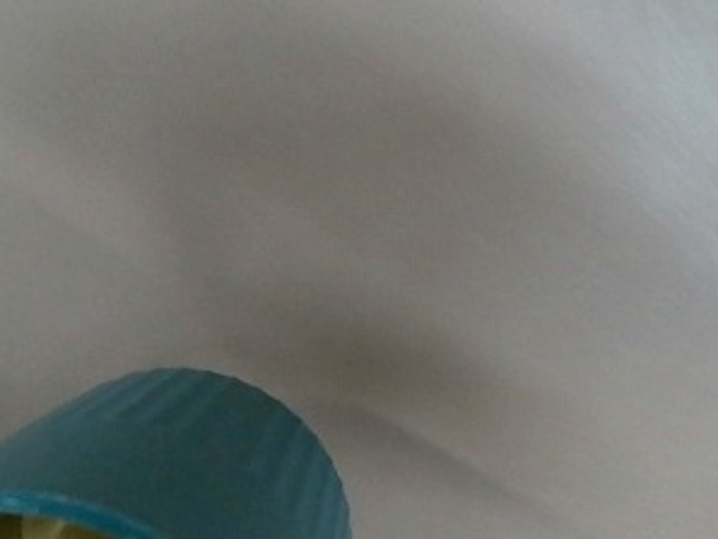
### From the surface at 630,412, how far is the surface at 646,321?
2.3 cm.

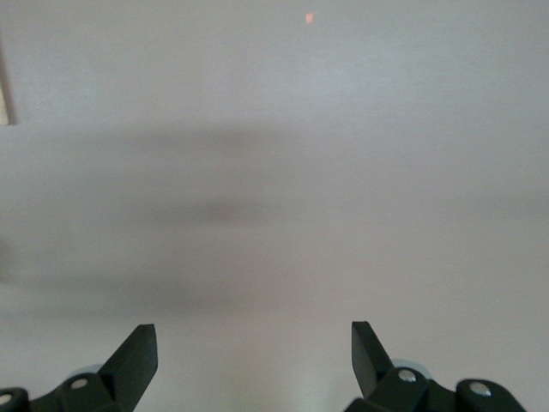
### From the surface at 0,139, how far is the surface at 33,230?
14.2 cm.

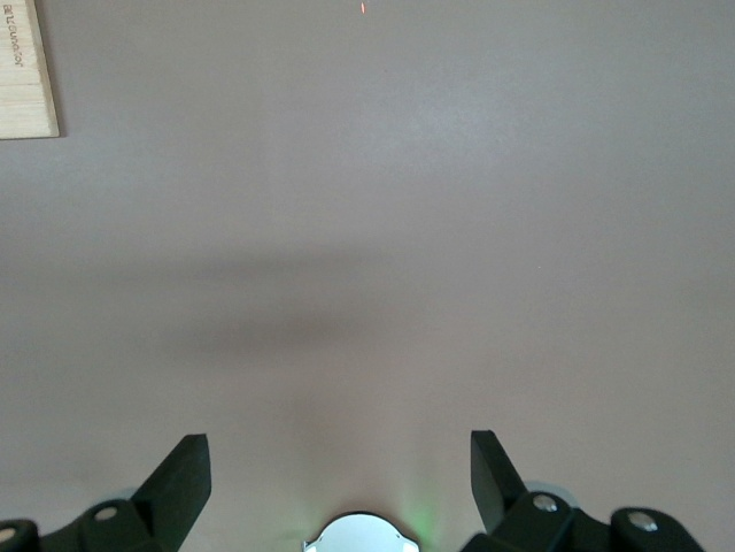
### From the surface at 254,52, how far is the surface at 273,165?
14.4 cm.

